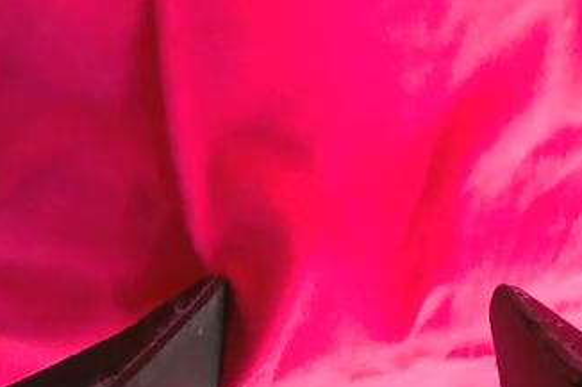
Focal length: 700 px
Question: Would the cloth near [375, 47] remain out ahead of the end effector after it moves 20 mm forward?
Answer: Yes

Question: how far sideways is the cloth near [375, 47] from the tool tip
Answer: Approximately 3 mm right.

